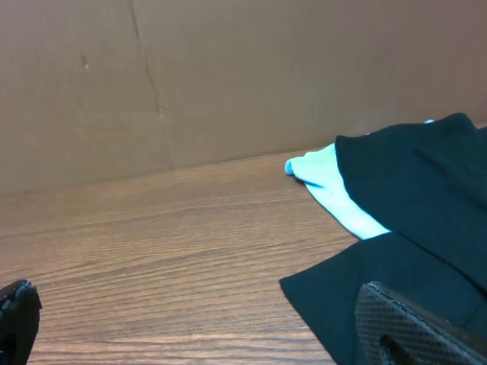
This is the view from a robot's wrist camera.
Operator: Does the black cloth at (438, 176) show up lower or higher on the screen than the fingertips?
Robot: higher
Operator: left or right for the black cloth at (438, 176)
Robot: right
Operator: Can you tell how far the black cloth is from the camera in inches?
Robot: 15.7
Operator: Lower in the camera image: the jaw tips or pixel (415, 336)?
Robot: pixel (415, 336)
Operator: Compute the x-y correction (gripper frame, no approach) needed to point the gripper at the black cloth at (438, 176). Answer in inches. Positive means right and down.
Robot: [11.2, 3.7]
